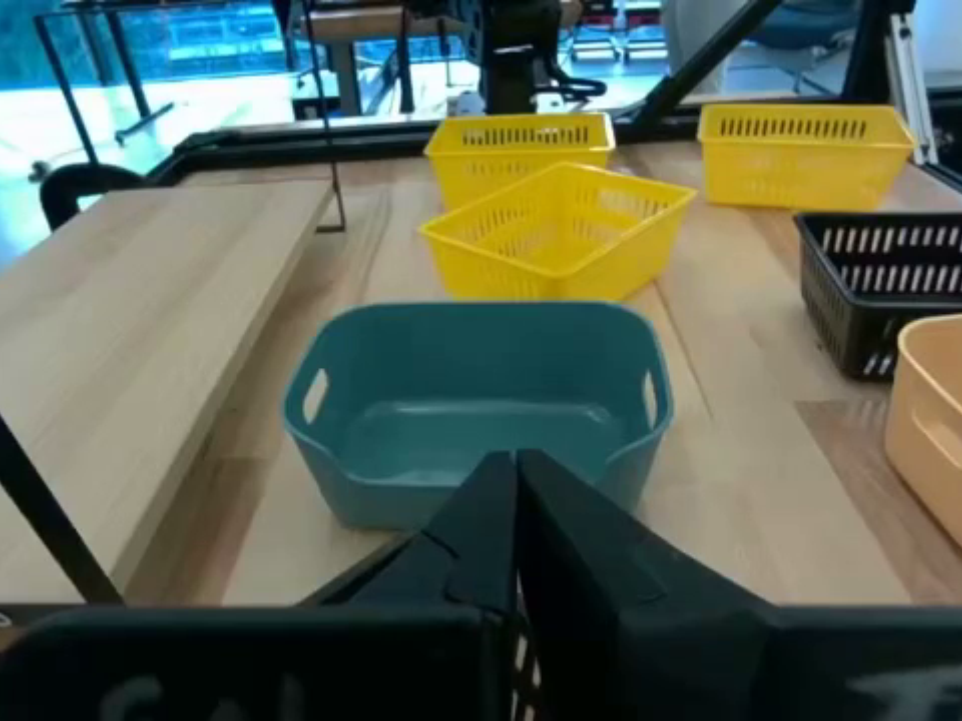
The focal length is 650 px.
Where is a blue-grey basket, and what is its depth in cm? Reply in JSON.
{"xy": [475, 411], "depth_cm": 34.3}
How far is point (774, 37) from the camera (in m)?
3.29
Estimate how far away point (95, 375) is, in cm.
32.0
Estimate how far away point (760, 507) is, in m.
0.28
